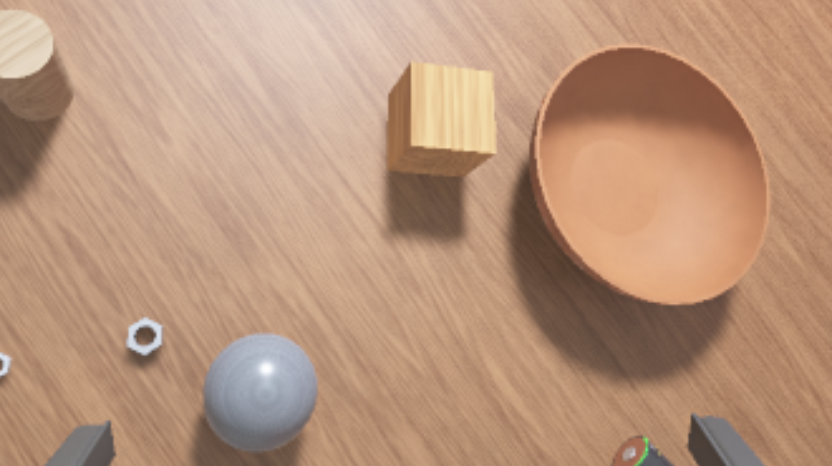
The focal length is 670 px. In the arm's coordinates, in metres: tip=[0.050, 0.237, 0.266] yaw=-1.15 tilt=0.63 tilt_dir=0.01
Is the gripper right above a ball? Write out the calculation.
Ball: at (260, 391)
Where the gripper would land, going straight down: (265, 391)
Error right in the image ≈ -0.002 m
Error up in the image ≈ 0.000 m
Image right, in the arm's axes = (cos(yaw), sin(yaw)) = (cos(-1.15), sin(-1.15)) = (0.408, -0.913)
Image up, in the arm's axes = (-sin(yaw), cos(yaw)) = (0.913, 0.408)
Move = error right × image right + error up × image up = -0.002 × (0.408, -0.913) + 0.000 × (0.913, 0.408) = (-0.001, 0.002) m
Target = tip + move = (0.050, 0.237) + (-0.001, 0.002) = (0.049, 0.239) m
Length of the move = √((-0.001)² + 0.002²) = 0.002 m
Lined up (within 0.02 m)? 0.002 < 0.02, so yes
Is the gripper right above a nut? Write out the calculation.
Nut: at (144, 323)
Where the gripper would land, going straight down: (265, 391)
Error right in the image ≈ -0.069 m
Error up in the image ≈ 0.040 m
Image right, in the arm's axes = (cos(yaw), sin(yaw)) = (cos(-1.15), sin(-1.15)) = (0.408, -0.913)
Image up, in the arm's axes = (-sin(yaw), cos(yaw)) = (0.913, 0.408)
Move = error right × image right + error up × image up = -0.069 × (0.408, -0.913) + 0.040 × (0.913, 0.408) = (0.008, 0.079) m
Target = tip + move = (0.050, 0.237) + (0.008, 0.079) = (0.058, 0.316) m
Length of the move = √(0.008² + 0.079²) = 0.079 m
Lined up (within 0.02 m)? 0.079 ≥ 0.02, so no
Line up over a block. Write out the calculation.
Block: at (439, 119)
Where the gripper would land, going straight down: (265, 391)
Error right in the image ≈ 0.109 m
Error up in the image ≈ 0.172 m
Image right, in the arm's axes = (cos(yaw), sin(yaw)) = (cos(-1.15), sin(-1.15)) = (0.408, -0.913)
Image up, in the arm's axes = (-sin(yaw), cos(yaw)) = (0.913, 0.408)
Move = error right × image right + error up × image up = 0.109 × (0.408, -0.913) + 0.172 × (0.913, 0.408) = (0.202, -0.029) m
Target = tip + move = (0.050, 0.237) + (0.202, -0.029) = (0.252, 0.208) m
Length of the move = √(0.202² + (-0.029)²) = 0.204 m
Lined up before moving (within 0.02 m)? 0.204 ≥ 0.02, so no
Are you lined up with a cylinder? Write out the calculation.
Cylinder: at (21, 64)
Where the gripper would land, going straight down: (265, 391)
Error right in the image ≈ -0.142 m
Error up in the image ≈ 0.177 m
Image right, in the arm's axes = (cos(yaw), sin(yaw)) = (cos(-1.15), sin(-1.15)) = (0.408, -0.913)
Image up, in the arm's axes = (-sin(yaw), cos(yaw)) = (0.913, 0.408)
Move = error right × image right + error up × image up = -0.142 × (0.408, -0.913) + 0.177 × (0.913, 0.408) = (0.104, 0.202) m
Target = tip + move = (0.050, 0.237) + (0.104, 0.202) = (0.154, 0.439) m
Length of the move = √(0.104² + 0.202²) = 0.227 m
Lined up (within 0.02 m)? 0.227 ≥ 0.02, so no
